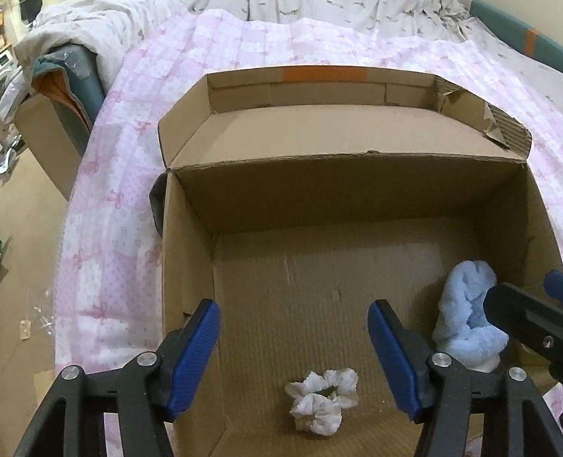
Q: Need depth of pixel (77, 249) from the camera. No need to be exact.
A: 278 mm.
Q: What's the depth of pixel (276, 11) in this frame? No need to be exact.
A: 697 mm.
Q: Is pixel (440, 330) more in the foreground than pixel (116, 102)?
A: Yes.
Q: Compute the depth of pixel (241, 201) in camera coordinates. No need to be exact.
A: 199 mm.
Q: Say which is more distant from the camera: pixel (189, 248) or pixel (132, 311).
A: Pixel (132, 311).
